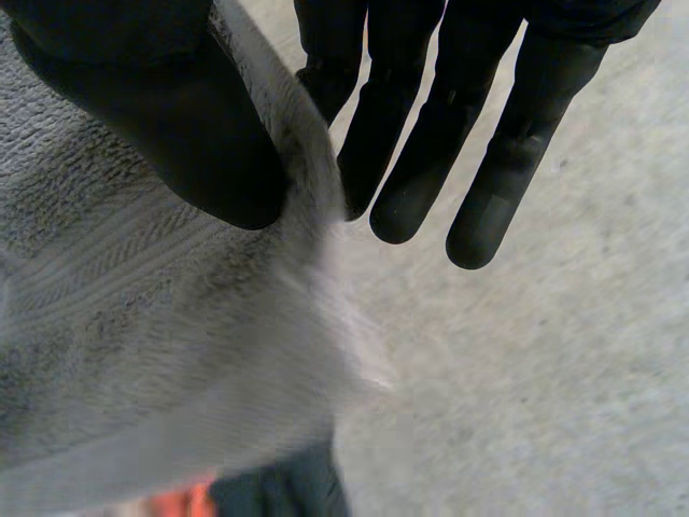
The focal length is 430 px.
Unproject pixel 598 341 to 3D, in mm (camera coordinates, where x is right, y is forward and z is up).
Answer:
(398, 651, -135)

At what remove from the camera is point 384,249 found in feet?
2.304

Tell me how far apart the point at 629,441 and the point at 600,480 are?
0.268 feet

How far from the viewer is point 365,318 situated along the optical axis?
712 mm

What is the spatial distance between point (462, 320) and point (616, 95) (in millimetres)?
399

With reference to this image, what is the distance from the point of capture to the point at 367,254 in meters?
0.709

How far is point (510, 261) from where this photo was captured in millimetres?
663

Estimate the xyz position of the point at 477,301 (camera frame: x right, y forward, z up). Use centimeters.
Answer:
(22.0, 68.2, -7.4)

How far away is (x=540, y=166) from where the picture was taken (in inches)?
25.00

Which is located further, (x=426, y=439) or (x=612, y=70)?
(x=426, y=439)

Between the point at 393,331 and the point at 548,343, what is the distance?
245mm

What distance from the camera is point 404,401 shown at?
73.0cm

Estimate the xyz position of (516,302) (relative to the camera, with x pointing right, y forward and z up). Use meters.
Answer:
(0.277, 0.669, -0.075)

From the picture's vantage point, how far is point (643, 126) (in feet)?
1.970

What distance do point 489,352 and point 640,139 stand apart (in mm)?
385

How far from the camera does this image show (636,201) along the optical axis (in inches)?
24.21

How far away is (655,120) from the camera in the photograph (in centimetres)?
59.6

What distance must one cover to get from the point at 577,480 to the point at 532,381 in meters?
0.181

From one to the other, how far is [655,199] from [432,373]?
0.424m
